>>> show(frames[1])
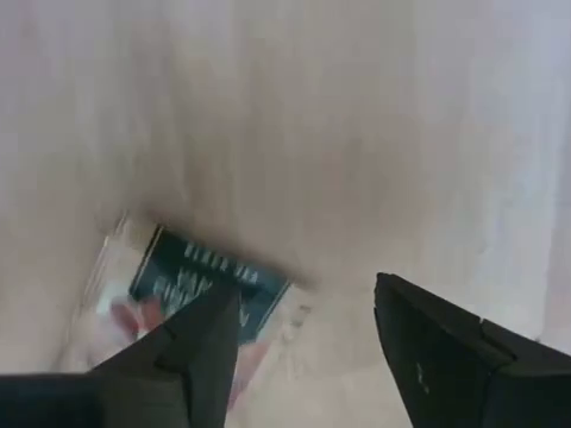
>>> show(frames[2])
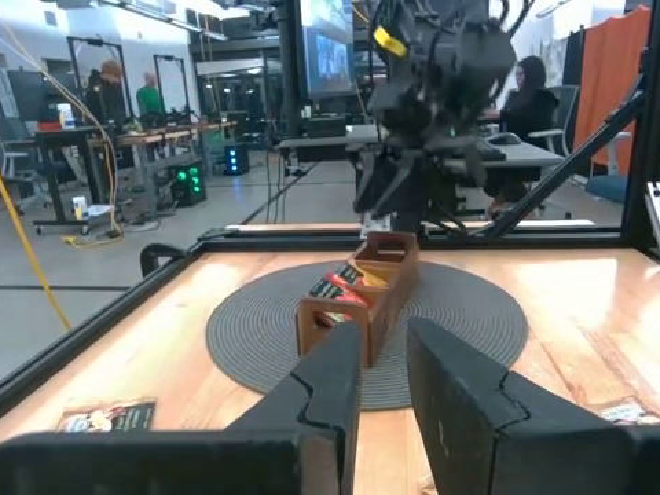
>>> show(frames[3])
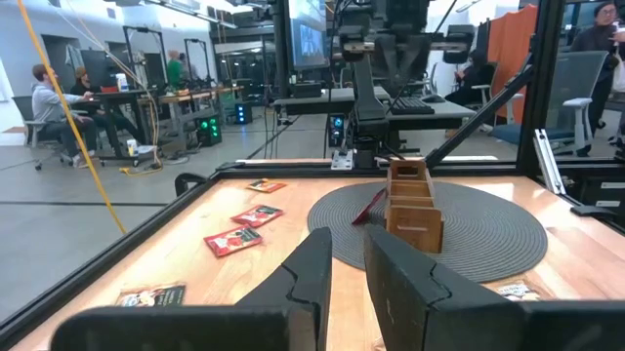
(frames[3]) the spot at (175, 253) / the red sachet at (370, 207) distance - 32.3 centimeters
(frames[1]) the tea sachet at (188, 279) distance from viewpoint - 11.0 centimeters
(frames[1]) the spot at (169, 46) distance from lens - 9.1 centimeters
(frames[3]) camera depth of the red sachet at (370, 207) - 55.3 centimeters
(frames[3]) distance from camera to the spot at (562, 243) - 43.5 centimeters
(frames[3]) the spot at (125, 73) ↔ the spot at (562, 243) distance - 449.7 centimeters
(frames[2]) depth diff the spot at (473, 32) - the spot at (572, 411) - 38.4 centimeters
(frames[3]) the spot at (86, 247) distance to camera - 222.8 centimeters
